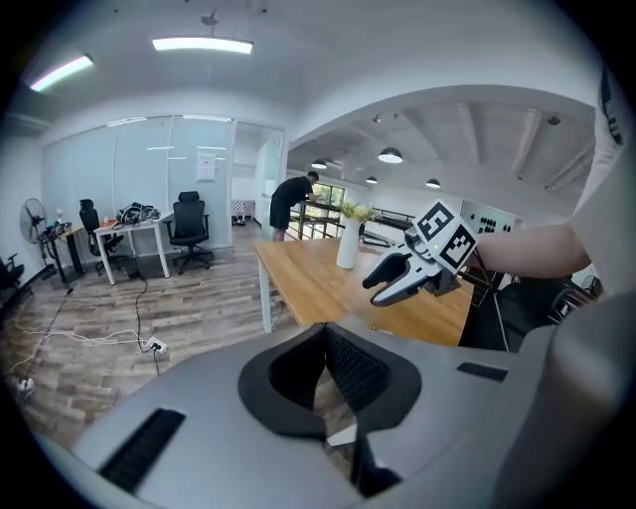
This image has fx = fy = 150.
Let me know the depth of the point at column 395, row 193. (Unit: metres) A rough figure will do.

6.91 m

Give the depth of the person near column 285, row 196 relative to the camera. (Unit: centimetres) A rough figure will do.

220 cm

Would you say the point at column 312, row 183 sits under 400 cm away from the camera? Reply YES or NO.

YES

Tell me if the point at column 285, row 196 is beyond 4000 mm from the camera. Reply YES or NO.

NO

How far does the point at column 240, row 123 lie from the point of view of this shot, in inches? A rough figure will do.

82 in

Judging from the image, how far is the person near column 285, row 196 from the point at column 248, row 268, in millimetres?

1249 mm

